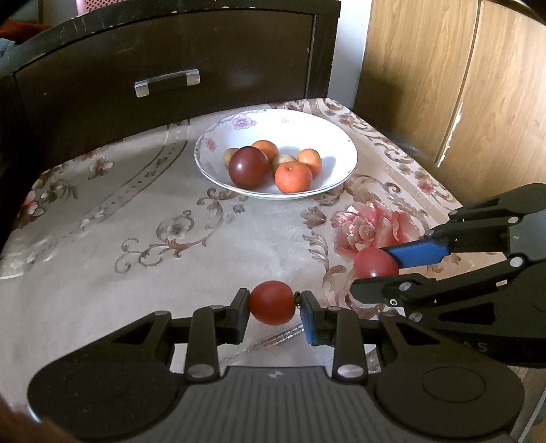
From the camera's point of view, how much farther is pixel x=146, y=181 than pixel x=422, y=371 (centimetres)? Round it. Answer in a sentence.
Subtracting the depth of pixel x=422, y=371 from that of pixel x=146, y=181 gives 20 cm.
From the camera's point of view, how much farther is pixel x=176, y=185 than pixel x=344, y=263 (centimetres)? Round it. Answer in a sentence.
Subtracting the depth of pixel x=344, y=263 from that of pixel x=176, y=185 gives 5 cm.
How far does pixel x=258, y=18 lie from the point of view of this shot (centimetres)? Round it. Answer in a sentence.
Pixel x=258, y=18 is at a depth of 24 cm.
